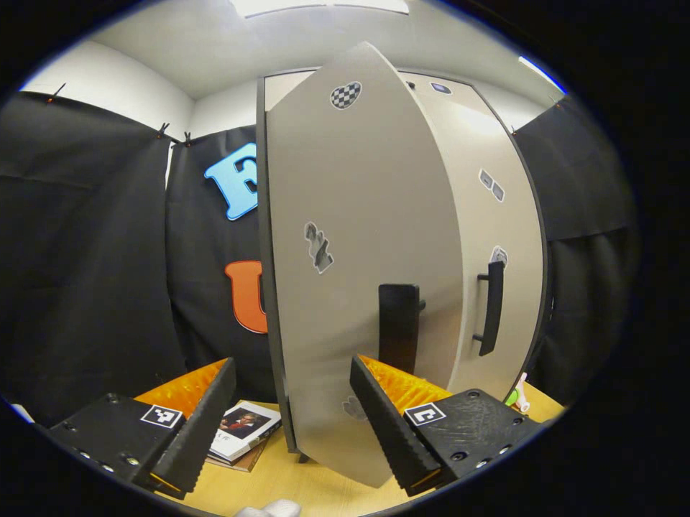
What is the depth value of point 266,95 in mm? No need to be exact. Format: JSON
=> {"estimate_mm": 313}
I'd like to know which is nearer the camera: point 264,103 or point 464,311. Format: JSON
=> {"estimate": "point 464,311"}
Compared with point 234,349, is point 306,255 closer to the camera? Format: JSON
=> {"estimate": true}
